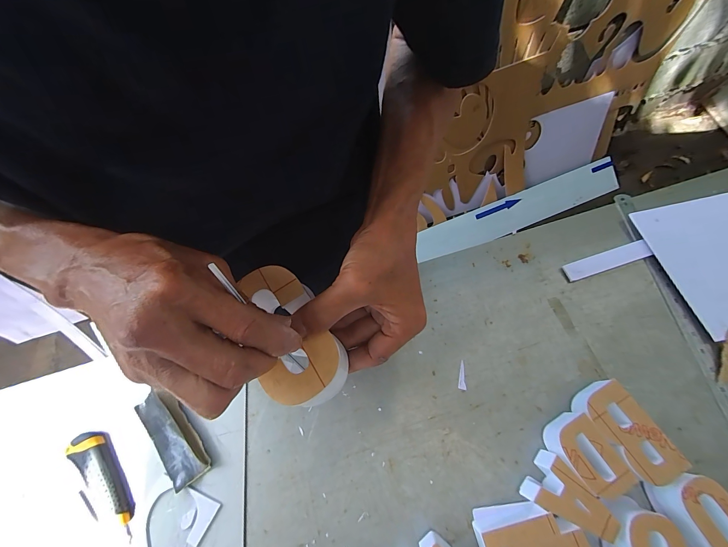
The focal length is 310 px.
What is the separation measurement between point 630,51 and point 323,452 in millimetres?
1613

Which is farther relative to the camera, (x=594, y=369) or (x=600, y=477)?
(x=594, y=369)

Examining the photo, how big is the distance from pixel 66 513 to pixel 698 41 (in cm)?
218.1

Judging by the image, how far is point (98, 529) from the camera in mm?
407

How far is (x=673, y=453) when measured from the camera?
361 millimetres

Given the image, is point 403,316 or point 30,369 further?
point 30,369

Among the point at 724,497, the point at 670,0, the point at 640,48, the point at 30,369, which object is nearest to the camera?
the point at 724,497

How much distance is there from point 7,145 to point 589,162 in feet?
5.698

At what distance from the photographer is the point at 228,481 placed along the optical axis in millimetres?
409

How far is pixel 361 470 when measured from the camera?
1.344 feet

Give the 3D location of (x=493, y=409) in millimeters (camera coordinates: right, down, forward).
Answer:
(178, 187, 431)

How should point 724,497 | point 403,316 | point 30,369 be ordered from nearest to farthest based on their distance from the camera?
1. point 403,316
2. point 724,497
3. point 30,369

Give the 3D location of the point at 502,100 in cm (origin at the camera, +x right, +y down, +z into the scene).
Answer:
(49.2, -61.5, 111.9)

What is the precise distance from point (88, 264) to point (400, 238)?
198mm

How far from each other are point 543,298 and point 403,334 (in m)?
0.351

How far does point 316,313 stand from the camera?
0.730 ft

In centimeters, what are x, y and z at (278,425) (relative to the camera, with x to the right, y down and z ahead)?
(-11.9, 21.0, 43.6)

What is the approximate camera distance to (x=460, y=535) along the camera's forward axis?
0.380 meters

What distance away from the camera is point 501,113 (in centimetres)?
114.4

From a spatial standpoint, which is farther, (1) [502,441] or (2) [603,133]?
(2) [603,133]

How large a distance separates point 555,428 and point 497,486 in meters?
0.106

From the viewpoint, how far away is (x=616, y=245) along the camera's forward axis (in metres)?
0.523

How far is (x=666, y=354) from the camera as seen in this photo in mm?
450
